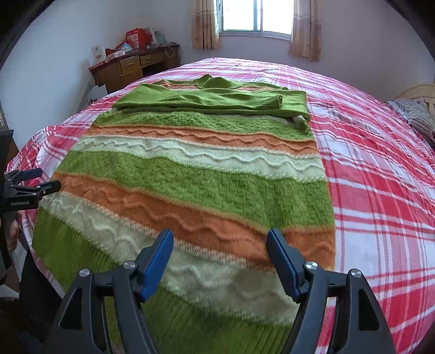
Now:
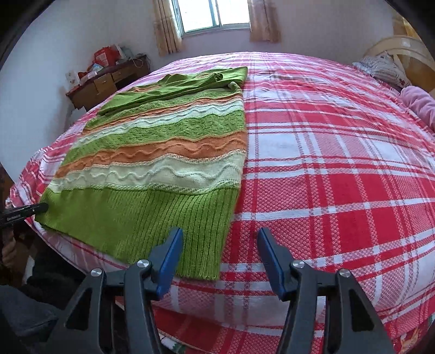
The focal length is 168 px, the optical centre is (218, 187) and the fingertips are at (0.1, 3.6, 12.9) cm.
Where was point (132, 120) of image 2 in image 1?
[158, 136]
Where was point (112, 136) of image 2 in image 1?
[126, 156]
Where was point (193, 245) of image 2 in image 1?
out of view
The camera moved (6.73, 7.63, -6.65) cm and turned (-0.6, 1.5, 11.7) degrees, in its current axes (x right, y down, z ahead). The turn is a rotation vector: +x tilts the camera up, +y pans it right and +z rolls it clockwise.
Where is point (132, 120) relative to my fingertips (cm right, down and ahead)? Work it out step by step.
Same point in image 1: (158, 136)
Lens distortion: too large to triangulate
Depth ≈ 26.4 cm
Right of the camera ≈ -16.2 cm
Down from the camera ≈ -12.6 cm
From the fingertips = (right, down, depth) - fingertips = (-16.2, -12.6, 26.4) - (0.1, 3.6, 12.9) = (-16.3, -16.2, 13.5) cm
Between the fingers? no
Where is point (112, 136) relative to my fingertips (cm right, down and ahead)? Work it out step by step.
Same point in image 1: (126, 156)
Lens distortion: too large to triangulate
Depth ≈ 24.3 cm
Right of the camera ≈ -19.0 cm
Down from the camera ≈ -9.2 cm
From the fingertips = (right, down, depth) - fingertips = (-19.0, -9.2, 24.3) - (0.1, 3.6, 12.9) = (-19.1, -12.8, 11.4) cm
Between the fingers? no
